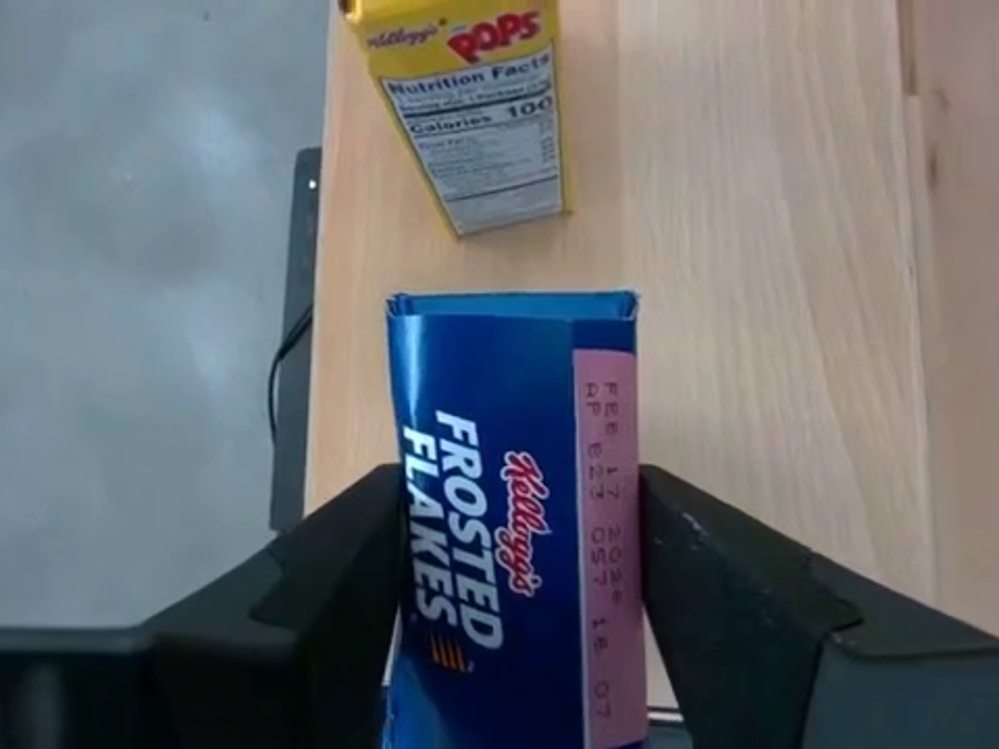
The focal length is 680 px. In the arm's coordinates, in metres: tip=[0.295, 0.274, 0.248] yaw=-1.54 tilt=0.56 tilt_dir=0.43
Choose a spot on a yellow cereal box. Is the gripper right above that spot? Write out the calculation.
Yellow cereal box: pixel (463, 53)
Where the gripper would land: (526, 497)
Error right in the picture ≈ -0.012 m
Error up in the picture ≈ 0.085 m
Picture right, in the arm's axes = (cos(yaw), sin(yaw)) = (cos(-1.54), sin(-1.54)) = (0.031, -1.000)
Picture up, in the arm's axes = (-sin(yaw), cos(yaw)) = (1.000, 0.031)
Move = error right × picture right + error up × picture up = -0.012 × (0.031, -1.000) + 0.085 × (1.000, 0.031) = (0.085, 0.015) m
New position = tip + move = (0.295, 0.274) + (0.085, 0.015) = (0.380, 0.289) m
Distance to move = √(0.085² + 0.015²) = 0.086 m
Lined up (within 0.02 m)? 0.086 ≥ 0.02, so no
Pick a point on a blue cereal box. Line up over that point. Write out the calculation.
Blue cereal box: pixel (517, 673)
Where the gripper would land: (526, 497)
Error right in the picture ≈ 0.000 m
Error up in the picture ≈ -0.023 m
Picture right, in the arm's axes = (cos(yaw), sin(yaw)) = (cos(-1.54), sin(-1.54)) = (0.031, -1.000)
Picture up, in the arm's axes = (-sin(yaw), cos(yaw)) = (1.000, 0.031)
Move = error right × picture right + error up × picture up = 0.000 × (0.031, -1.000) + (-0.023) × (1.000, 0.031) = (-0.023, -0.001) m
New position = tip + move = (0.295, 0.274) + (-0.023, -0.001) = (0.272, 0.273) m
Distance to move = √((-0.023)² + (-0.001)²) = 0.023 m
Lined up to begin with (within 0.02 m)? 0.023 ≥ 0.02, so no
